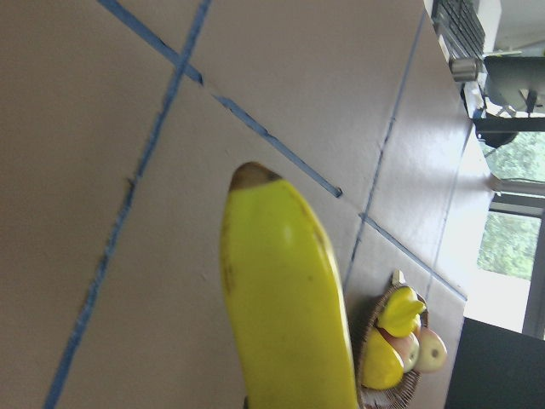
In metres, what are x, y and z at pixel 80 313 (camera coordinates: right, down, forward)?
(-0.147, 0.082, 0.303)

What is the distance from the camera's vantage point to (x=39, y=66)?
0.260 m

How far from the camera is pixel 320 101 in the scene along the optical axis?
50.4 cm

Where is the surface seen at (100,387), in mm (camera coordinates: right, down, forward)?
(-142, 148, 324)

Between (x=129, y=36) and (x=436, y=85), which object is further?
(x=436, y=85)

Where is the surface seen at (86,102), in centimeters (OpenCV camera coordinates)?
(-13.4, -7.5, 28.5)

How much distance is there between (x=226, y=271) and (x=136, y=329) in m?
0.228

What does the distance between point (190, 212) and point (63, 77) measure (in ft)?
0.499

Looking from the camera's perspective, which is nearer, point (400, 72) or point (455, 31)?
point (400, 72)

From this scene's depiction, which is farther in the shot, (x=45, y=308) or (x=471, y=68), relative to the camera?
(x=471, y=68)

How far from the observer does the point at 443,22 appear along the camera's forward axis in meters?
1.015

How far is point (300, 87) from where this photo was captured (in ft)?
1.538

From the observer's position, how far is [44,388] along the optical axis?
0.951ft

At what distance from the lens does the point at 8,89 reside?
0.248 m

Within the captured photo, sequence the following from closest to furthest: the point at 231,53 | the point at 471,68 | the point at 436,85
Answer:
the point at 231,53 → the point at 436,85 → the point at 471,68

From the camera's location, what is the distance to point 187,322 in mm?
386

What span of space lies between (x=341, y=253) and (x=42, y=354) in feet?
1.361

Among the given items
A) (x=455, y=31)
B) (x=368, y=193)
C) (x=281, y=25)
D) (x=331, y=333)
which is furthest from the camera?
(x=455, y=31)

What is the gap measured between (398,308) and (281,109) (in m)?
0.383

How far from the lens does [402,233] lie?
76.9 cm

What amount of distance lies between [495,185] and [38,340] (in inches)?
53.56

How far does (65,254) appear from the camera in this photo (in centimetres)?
29.0

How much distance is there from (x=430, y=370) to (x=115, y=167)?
2.319ft
